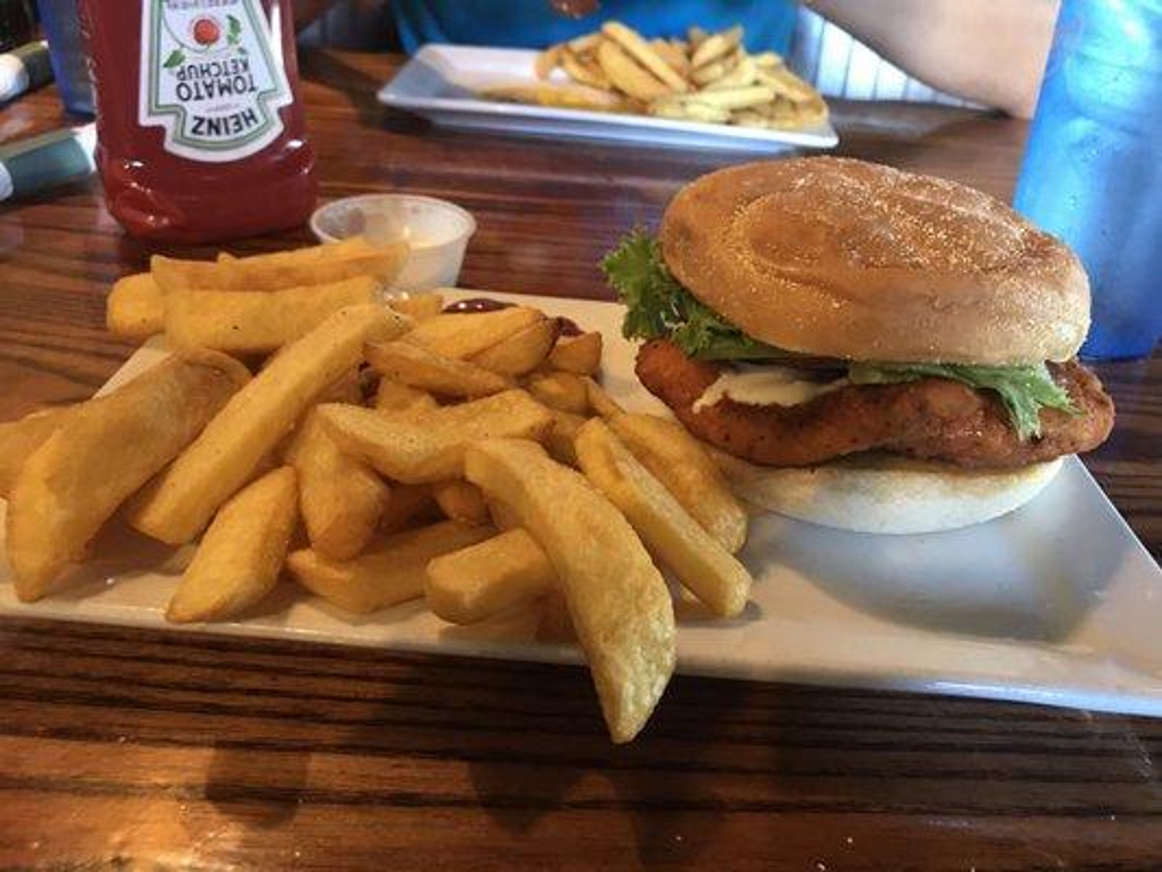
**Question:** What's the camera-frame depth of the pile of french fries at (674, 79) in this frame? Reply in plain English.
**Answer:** Around 78.5 centimeters.

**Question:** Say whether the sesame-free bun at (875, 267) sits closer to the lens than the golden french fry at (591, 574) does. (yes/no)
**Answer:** no

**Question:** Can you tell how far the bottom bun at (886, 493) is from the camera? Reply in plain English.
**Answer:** The camera is 44.7 centimeters from the bottom bun at (886, 493).

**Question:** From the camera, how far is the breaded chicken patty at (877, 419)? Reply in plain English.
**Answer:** Maybe 43.7 centimeters.

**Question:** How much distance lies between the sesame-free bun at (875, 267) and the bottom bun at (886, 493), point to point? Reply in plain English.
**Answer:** My estimate is 6.4 centimeters.

